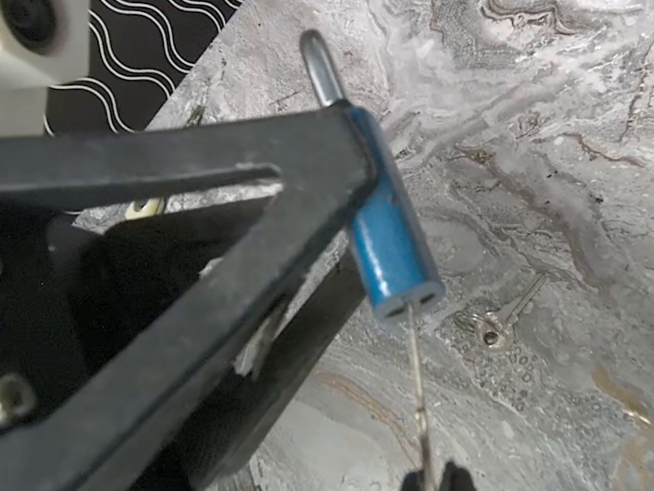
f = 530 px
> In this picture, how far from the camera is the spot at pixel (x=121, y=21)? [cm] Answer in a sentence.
The z-distance from the camera to the spot at pixel (x=121, y=21) is 51.0 centimetres.
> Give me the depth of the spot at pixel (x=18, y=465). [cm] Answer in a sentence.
The distance from the camera to the spot at pixel (x=18, y=465) is 8.5 centimetres.
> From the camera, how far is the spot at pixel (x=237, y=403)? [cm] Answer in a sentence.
The distance from the camera to the spot at pixel (x=237, y=403) is 13.5 centimetres.
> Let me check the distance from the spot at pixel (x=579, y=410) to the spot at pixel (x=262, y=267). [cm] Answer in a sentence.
The actual distance between the spot at pixel (x=579, y=410) and the spot at pixel (x=262, y=267) is close to 17.7 centimetres.
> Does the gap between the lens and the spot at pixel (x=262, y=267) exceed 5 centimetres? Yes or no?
Yes.
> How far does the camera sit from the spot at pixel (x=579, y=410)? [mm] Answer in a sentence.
The distance from the camera to the spot at pixel (x=579, y=410) is 211 millimetres.
